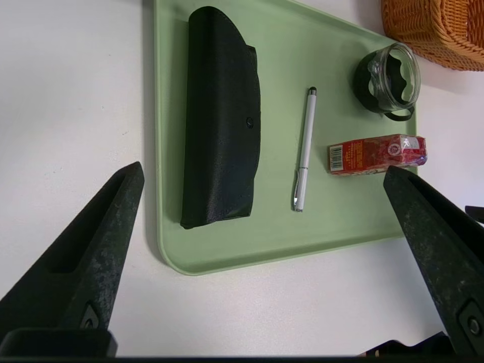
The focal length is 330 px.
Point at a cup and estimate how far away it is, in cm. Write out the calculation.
Position in the image: (386, 82)
Opposite edges: (379, 113), (397, 43)
Apparent size = √((397 - 379)² + (113 - 43)²) = 72 px
Actual size ≈ 8.0 cm
Depth = focal length × actual size / apparent size = 330 × 8.0 / 72 = 36.7 cm
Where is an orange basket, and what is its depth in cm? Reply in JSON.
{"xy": [470, 48], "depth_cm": 39.8}
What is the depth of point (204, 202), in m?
0.250
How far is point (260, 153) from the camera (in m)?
0.325
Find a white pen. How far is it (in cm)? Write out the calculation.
Position in the image: (304, 163)
Opposite edges: (297, 211), (314, 87)
Apparent size = √((314 - 297)² + (211 - 87)²) = 125 px
Actual size ≈ 13.8 cm
Depth = focal length × actual size / apparent size = 330 × 13.8 / 125 = 36.4 cm
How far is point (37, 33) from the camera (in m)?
0.225
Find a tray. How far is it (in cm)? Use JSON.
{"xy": [312, 47], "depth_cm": 36.9}
